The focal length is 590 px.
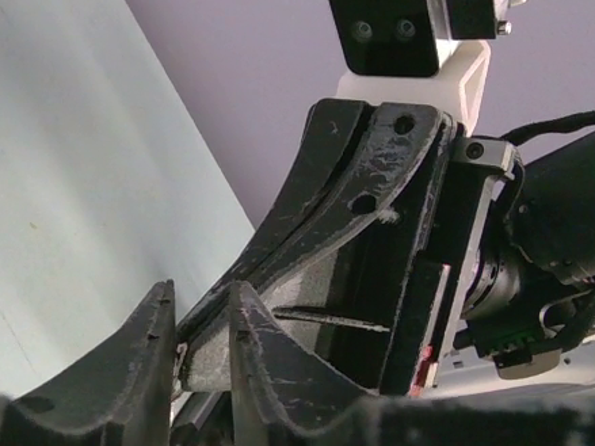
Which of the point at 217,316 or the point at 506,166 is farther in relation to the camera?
the point at 506,166

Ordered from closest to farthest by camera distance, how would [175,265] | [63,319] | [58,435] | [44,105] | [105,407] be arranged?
[58,435], [105,407], [63,319], [44,105], [175,265]

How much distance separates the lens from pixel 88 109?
559 mm

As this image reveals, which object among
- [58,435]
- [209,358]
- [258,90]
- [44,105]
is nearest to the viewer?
[58,435]

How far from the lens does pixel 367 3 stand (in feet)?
0.743

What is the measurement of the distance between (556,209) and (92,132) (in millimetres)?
430

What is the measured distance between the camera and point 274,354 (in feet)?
0.313

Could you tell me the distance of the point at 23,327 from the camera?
1.264 feet

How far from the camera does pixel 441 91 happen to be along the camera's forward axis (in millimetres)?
229

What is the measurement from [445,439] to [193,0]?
80.2cm

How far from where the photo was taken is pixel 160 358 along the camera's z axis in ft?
0.315

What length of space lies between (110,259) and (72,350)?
0.104 metres

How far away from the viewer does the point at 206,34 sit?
769 mm

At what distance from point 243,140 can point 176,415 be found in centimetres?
41.3

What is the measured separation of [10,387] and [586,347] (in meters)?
0.434

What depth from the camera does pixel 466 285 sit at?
221 mm

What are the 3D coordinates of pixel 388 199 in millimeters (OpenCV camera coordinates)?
(28, -7, 192)

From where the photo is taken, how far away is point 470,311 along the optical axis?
27.6 cm

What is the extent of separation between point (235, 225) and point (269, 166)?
110mm

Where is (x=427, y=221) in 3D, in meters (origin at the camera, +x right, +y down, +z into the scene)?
(0.043, 0.000, 0.209)

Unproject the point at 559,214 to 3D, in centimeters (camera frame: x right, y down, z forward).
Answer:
(10.6, -0.3, 26.0)

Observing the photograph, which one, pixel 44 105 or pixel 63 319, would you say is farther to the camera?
pixel 44 105

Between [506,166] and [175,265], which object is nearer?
[506,166]
